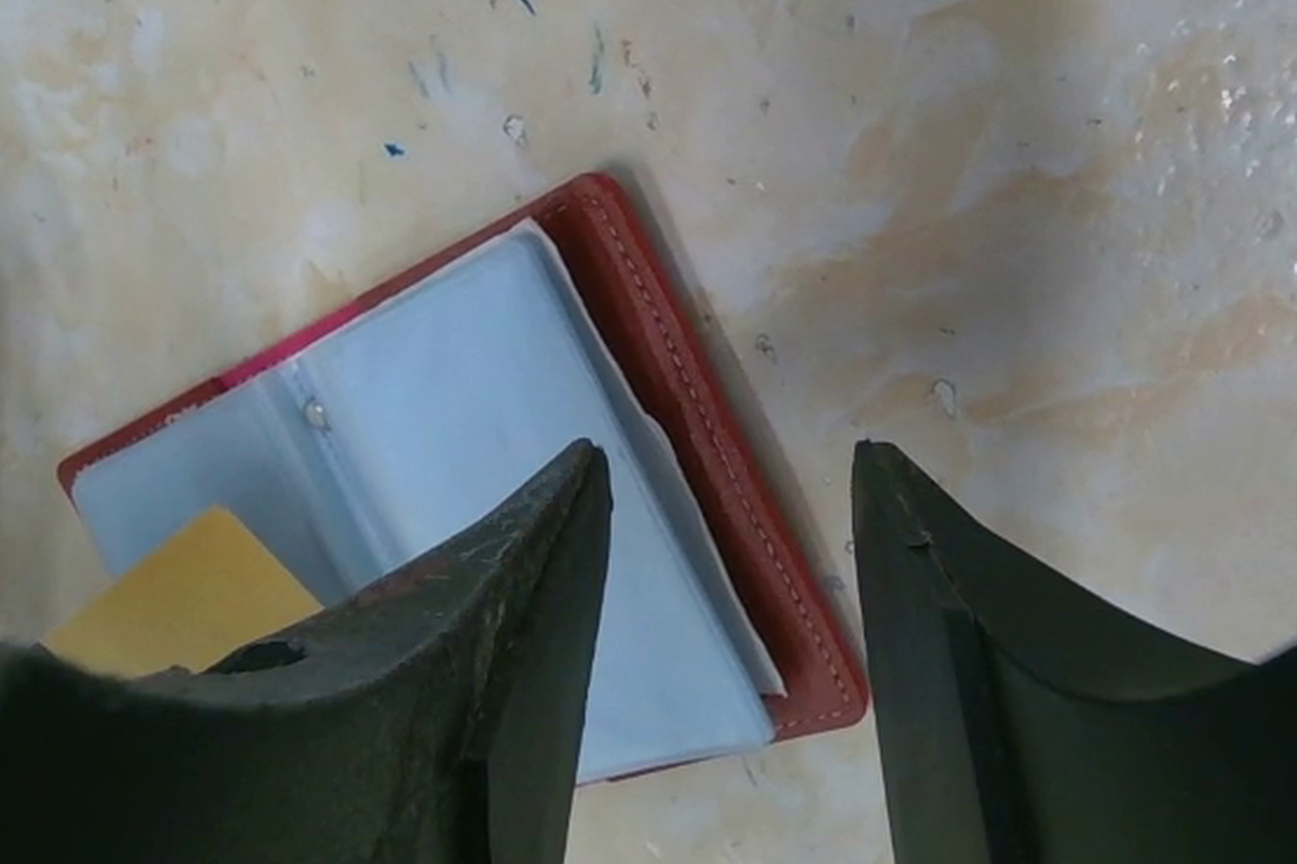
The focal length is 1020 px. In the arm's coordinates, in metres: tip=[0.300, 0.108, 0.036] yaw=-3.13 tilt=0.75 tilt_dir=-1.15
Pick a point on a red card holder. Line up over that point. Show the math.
Red card holder: at (584, 211)
Spot straight below the gripper: (783, 416)
Error right in the picture: about -0.035 m
Error up in the picture: about 0.033 m
Picture right, in the arm's axes = (cos(yaw), sin(yaw)) = (cos(-3.13), sin(-3.13)) = (-1.000, -0.012)
Picture up, in the arm's axes = (-sin(yaw), cos(yaw)) = (0.012, -1.000)
Move = error right * picture right + error up * picture up = -0.035 * (-1.000, -0.012) + 0.033 * (0.012, -1.000) = (0.035, -0.033) m
New position = tip + move = (0.300, 0.108) + (0.035, -0.033) = (0.335, 0.075) m
Length of the move = sqrt(0.035^2 + (-0.033)^2) = 0.048 m
Lined up to begin with (within 0.02 m)? 0.048 >= 0.02, so no
